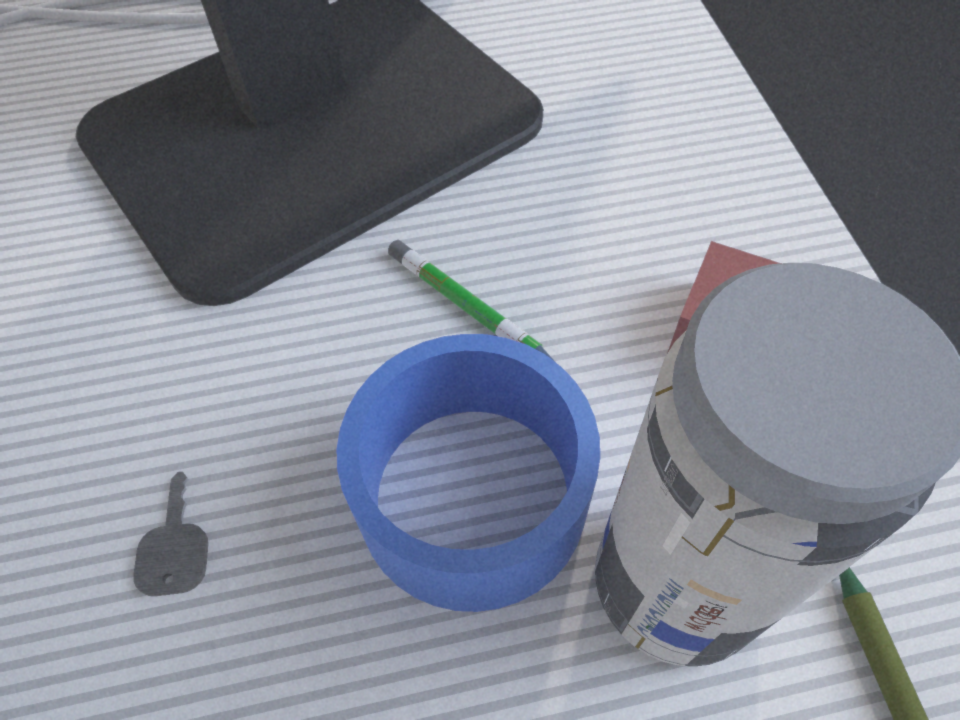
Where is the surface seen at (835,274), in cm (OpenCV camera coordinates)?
(7.7, -1.9, 16.2)

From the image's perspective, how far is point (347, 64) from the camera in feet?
1.42

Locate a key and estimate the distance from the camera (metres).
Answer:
(172,550), 0.287 metres

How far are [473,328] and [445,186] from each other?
0.291 ft

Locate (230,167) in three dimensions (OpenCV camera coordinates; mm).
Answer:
(-130, -100, 389)

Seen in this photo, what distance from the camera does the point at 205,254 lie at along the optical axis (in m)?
0.36

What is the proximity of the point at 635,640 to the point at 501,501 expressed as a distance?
0.07 m

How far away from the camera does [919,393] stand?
14.6cm

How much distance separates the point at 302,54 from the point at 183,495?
23.2 centimetres

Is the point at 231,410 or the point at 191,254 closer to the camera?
the point at 231,410

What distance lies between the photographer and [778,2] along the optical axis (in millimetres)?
1774

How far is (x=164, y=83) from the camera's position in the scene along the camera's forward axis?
0.43 m

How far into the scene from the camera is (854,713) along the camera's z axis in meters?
0.25

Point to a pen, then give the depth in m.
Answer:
(461, 296), 0.342 m

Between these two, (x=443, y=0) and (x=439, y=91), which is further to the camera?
(x=443, y=0)

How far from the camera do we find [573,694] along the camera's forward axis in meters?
0.26

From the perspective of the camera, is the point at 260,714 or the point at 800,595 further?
the point at 260,714

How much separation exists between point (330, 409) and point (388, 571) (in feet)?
0.27

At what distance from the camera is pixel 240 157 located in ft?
1.29
